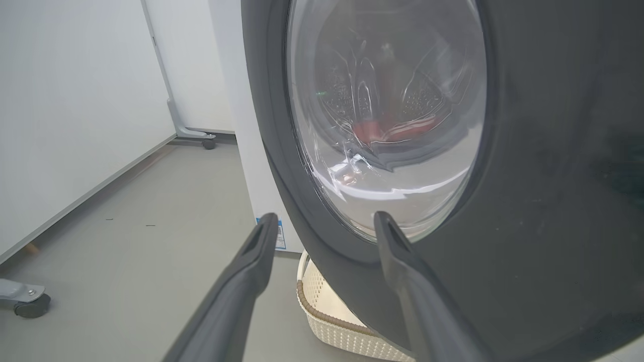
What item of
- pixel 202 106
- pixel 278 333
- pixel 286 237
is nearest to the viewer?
pixel 278 333

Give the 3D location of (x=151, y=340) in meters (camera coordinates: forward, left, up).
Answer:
(0.469, 0.336, -0.283)

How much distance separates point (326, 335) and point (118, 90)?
1026 millimetres

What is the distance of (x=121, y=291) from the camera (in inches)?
21.69

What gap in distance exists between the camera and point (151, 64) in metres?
0.948

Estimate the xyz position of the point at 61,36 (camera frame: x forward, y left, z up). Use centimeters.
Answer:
(62.3, 72.4, 44.6)

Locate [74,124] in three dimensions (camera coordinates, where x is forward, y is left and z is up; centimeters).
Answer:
(69.3, 73.8, 21.6)

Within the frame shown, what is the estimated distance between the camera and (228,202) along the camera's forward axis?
0.825 m

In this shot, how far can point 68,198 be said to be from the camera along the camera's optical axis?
2.302ft

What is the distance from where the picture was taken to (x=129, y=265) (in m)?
0.611

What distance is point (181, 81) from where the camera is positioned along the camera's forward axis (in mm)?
1019

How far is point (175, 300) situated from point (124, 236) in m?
0.309

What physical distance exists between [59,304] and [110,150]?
0.525 m

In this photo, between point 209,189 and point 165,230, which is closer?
point 165,230

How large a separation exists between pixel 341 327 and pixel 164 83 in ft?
3.905

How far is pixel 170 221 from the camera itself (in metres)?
0.745

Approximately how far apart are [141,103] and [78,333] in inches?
31.89

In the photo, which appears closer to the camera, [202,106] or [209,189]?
[209,189]

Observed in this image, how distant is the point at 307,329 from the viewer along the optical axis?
49.7 centimetres

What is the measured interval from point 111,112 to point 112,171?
7.90 inches

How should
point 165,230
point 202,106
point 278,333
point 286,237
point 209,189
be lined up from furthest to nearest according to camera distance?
point 202,106, point 209,189, point 165,230, point 286,237, point 278,333

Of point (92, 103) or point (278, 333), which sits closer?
point (278, 333)

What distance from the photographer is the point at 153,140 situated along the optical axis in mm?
1013
